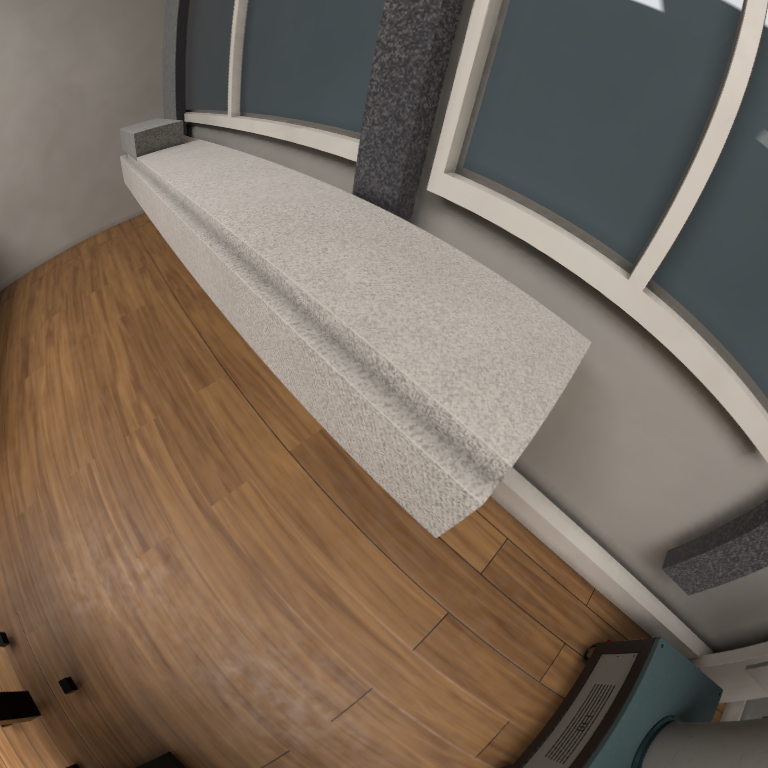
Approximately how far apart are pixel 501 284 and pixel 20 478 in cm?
153.8

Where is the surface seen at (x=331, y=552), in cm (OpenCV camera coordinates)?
(-13.4, 43.0, 76.5)

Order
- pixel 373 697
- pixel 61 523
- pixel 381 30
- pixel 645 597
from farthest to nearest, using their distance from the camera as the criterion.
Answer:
pixel 645 597 → pixel 61 523 → pixel 373 697 → pixel 381 30

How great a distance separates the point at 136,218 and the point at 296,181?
201.3 centimetres

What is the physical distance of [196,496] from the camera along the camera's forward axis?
0.78 m

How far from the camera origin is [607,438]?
63.6 centimetres

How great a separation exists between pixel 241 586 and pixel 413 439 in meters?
0.67

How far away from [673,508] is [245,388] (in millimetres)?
1289

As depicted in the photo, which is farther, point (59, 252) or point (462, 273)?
point (59, 252)

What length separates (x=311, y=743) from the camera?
0.43 m

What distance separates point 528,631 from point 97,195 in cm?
313.8

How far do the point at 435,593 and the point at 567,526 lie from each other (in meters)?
0.42

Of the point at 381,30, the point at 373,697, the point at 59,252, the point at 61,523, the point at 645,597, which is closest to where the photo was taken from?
the point at 381,30

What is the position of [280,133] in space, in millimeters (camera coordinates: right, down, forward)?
(-326, -790, 801)

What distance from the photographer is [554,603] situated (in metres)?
0.73

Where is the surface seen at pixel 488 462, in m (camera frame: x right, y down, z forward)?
(0.106, 0.079, 0.318)

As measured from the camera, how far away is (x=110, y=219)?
5.183 feet

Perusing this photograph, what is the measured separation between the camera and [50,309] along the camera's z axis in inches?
42.51

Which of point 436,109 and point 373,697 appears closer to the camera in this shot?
point 436,109

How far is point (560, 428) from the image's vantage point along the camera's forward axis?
2.389ft

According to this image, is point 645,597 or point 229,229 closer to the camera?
point 229,229

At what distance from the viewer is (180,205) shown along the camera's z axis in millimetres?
630

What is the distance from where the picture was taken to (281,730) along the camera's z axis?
44.1 centimetres
